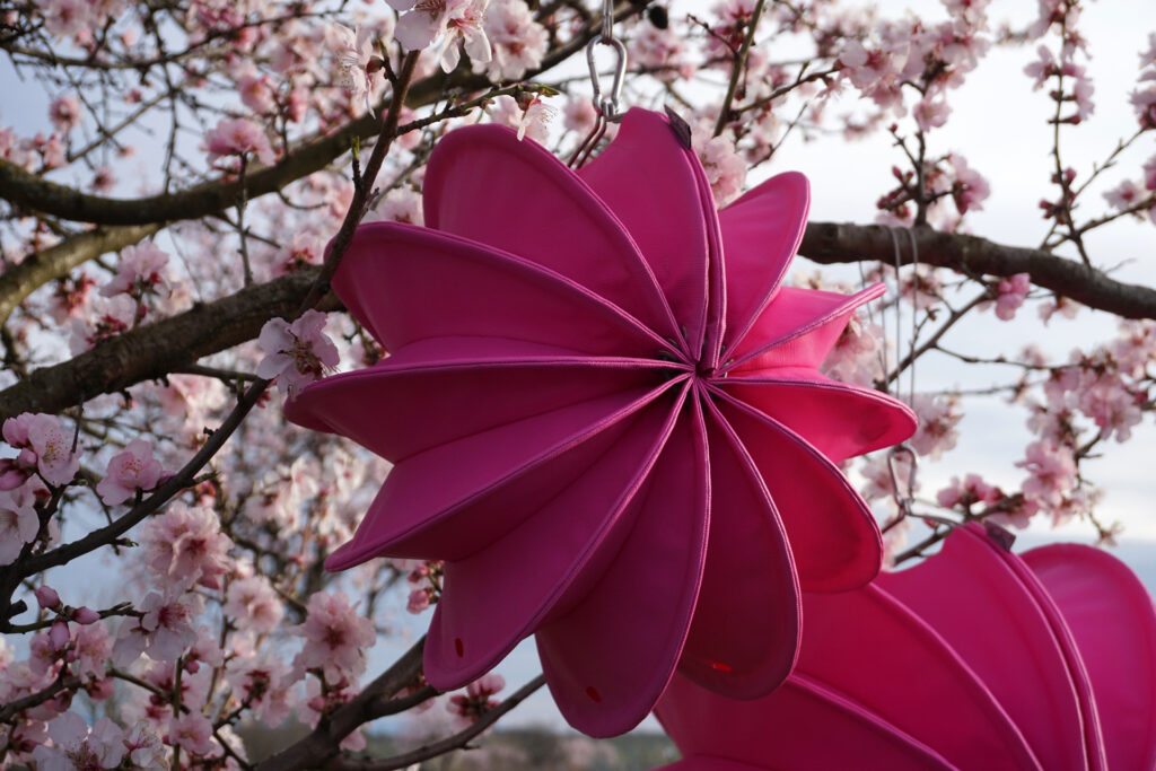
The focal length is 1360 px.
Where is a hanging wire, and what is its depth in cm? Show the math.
Pixel: (903, 447)
Edge pixels: (901, 522), (908, 230)
Span in the image = √((908 - 901)² + (522 - 230)²) = 292 px
Physical span ≈ 14.4 cm
Distance from the camera = focal length · physical span / span in the image = 1360 · 14.4 / 292 = 67.1 cm
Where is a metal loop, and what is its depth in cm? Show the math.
Pixel: (619, 76)
Edge pixels: (604, 26), (610, 121)
Span in the image = √((610 - 604)² + (121 - 26)²) = 95 px
Physical span ≈ 4.0 cm
Distance from the camera = focal length · physical span / span in the image = 1360 · 4.0 / 95 = 57.3 cm
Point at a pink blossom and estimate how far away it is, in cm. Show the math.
Pixel: (186, 546)
Edge pixels: (145, 524), (228, 569)
Span in the image = √((228 - 145)² + (569 - 524)²) = 94 px
Physical span ≈ 4.9 cm
Distance from the camera = focal length · physical span / span in the image = 1360 · 4.9 / 94 = 70.9 cm
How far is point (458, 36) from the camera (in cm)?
59.0
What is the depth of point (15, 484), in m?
0.600
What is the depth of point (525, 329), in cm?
50.5
